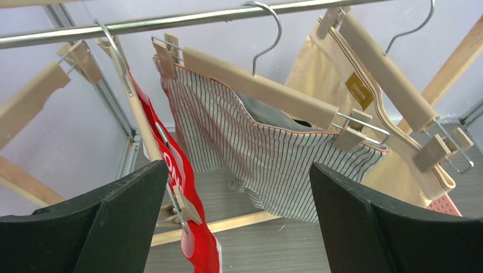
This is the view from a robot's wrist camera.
distance, fingertips to the striped underwear:
20.9 centimetres
